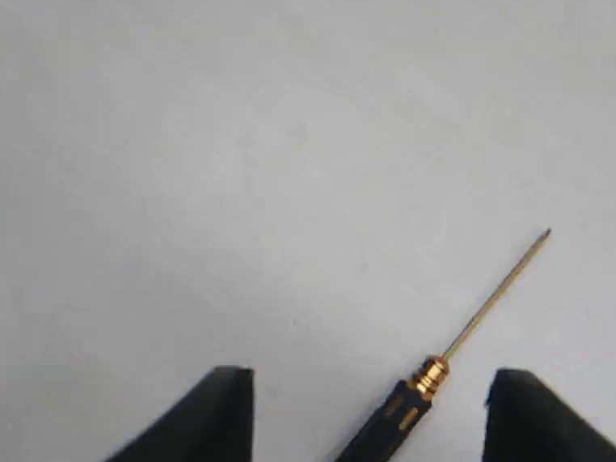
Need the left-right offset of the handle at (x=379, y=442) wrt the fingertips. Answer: 7 mm to the right
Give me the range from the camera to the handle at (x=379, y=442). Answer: 337 mm
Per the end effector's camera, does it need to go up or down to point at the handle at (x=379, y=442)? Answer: Down
